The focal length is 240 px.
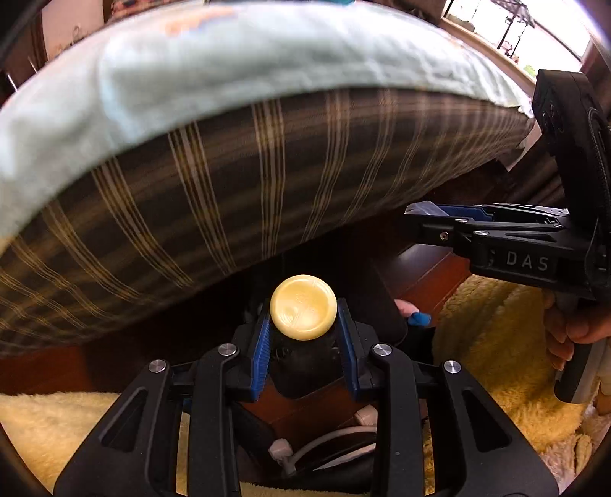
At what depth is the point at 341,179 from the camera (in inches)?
6.07

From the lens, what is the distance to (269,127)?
100mm

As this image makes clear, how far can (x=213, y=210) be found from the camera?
12.0 cm

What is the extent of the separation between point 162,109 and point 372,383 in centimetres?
12.8

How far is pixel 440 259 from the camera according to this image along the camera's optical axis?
64.4 cm

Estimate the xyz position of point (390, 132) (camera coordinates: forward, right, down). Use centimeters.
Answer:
(13.8, 5.7, -7.7)

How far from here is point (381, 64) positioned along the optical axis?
0.349 ft

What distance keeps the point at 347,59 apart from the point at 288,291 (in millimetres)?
126

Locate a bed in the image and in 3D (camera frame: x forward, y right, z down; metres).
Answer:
(228, 161), at (0.102, -0.036, -0.040)

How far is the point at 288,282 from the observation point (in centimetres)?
10.6

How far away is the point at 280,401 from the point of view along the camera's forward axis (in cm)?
40.3

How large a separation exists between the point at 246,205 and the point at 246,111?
0.05m

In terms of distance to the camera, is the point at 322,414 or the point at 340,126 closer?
the point at 340,126

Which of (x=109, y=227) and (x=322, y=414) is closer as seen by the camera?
(x=109, y=227)

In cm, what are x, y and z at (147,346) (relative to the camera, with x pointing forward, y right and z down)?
(39.0, -34.2, 21.7)

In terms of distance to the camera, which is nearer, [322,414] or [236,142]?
[236,142]

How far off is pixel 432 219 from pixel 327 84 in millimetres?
93

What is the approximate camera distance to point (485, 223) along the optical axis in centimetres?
8.9
